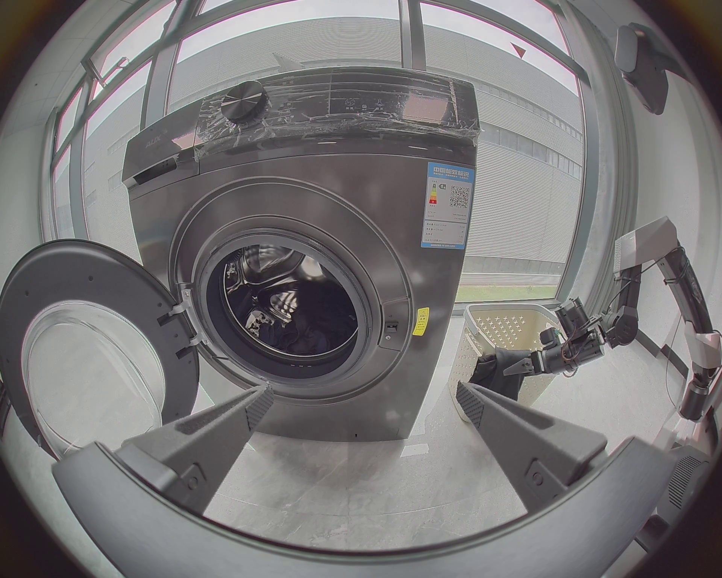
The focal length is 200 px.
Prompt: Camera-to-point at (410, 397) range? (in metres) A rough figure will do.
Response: 0.40m

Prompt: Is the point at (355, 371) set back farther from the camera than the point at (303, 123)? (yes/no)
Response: Yes

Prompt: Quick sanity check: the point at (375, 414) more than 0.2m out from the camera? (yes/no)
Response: Yes

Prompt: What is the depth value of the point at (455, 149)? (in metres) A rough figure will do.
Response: 0.20m

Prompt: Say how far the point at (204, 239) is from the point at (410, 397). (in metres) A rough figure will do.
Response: 0.50m

